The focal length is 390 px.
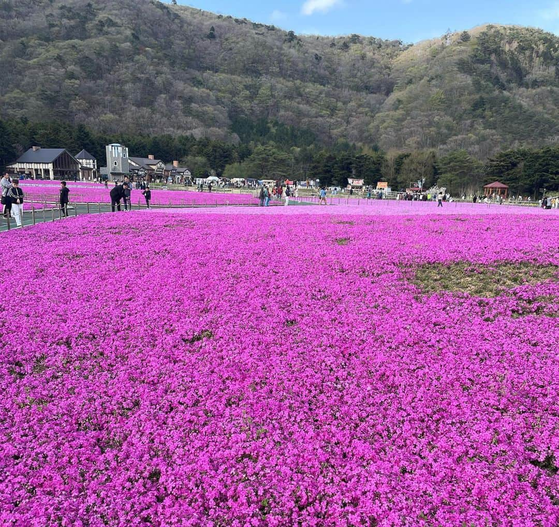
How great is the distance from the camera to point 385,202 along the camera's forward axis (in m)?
43.5

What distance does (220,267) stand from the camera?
365 inches

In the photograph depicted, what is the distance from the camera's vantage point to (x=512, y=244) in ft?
36.3

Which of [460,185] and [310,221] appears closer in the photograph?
[310,221]

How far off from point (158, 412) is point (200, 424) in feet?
1.72

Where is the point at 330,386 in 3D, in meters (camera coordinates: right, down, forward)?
(0.60, 1.43, 4.59)

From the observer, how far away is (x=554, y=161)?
62.3m

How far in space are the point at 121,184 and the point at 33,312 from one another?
18353 mm

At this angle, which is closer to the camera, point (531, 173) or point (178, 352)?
point (178, 352)

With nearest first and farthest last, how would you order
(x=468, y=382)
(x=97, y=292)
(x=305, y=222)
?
(x=468, y=382)
(x=97, y=292)
(x=305, y=222)

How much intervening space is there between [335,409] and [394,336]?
1910 millimetres

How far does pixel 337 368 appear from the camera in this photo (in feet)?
16.3

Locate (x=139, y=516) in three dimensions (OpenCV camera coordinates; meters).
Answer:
(-1.09, 1.96, 3.05)

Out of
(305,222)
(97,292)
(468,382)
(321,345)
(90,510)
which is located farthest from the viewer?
(305,222)

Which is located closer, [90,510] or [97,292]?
[90,510]

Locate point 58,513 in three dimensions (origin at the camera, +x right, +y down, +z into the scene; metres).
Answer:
(-1.69, 1.91, 3.01)

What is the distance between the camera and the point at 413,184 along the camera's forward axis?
77.2 m

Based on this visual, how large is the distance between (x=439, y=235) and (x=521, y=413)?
31.4 feet

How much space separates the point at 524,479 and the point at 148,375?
4.01m

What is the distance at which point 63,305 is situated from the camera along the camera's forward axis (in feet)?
23.1

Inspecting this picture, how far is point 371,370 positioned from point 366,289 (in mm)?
3087

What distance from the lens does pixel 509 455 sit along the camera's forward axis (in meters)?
3.57

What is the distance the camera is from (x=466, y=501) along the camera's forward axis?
10.3 ft
